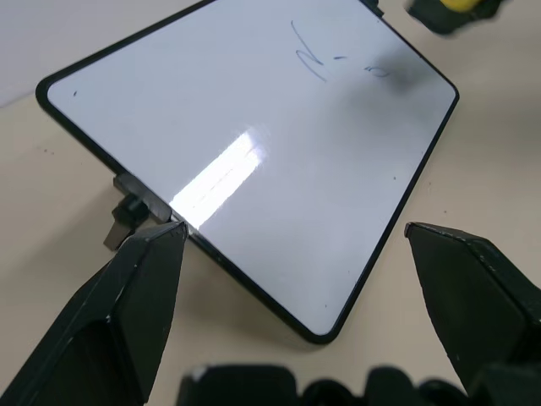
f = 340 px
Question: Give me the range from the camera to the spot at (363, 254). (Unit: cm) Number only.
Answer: 19.6

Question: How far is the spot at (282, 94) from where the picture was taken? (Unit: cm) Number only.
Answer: 22.2

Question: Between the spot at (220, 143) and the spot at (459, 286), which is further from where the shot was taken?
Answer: spot at (220, 143)

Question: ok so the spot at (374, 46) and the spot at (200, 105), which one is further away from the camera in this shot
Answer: spot at (374, 46)

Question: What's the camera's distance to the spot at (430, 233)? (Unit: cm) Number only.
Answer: 9.1

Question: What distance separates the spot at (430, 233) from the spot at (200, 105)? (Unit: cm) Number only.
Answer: 14.6

